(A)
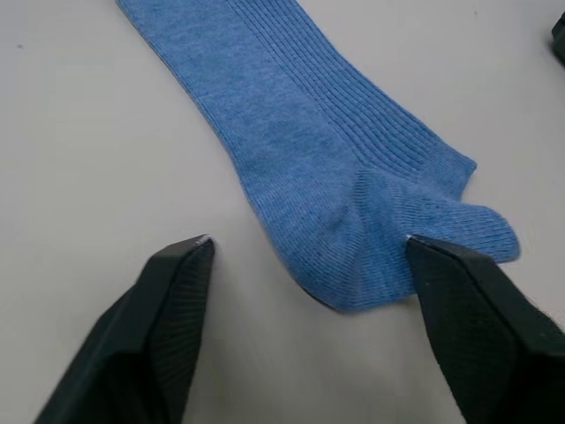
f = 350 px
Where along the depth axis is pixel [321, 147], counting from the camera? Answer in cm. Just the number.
11.5
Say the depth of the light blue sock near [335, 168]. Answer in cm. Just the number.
11.2
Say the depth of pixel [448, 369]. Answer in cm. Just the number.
7.6
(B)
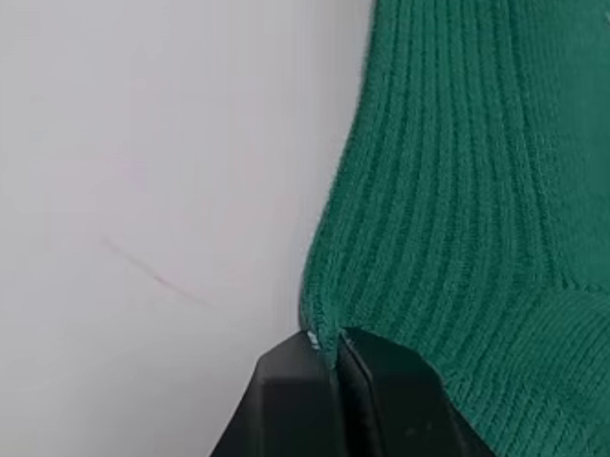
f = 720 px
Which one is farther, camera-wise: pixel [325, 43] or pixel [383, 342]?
pixel [325, 43]
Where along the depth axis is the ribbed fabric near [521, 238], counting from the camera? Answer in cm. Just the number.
11.0
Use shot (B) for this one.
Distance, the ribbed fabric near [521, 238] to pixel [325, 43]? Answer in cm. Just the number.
4.6
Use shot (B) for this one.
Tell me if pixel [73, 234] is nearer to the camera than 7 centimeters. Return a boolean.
false
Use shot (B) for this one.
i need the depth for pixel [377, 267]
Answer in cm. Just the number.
10.3
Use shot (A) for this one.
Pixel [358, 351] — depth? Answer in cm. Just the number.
10.5
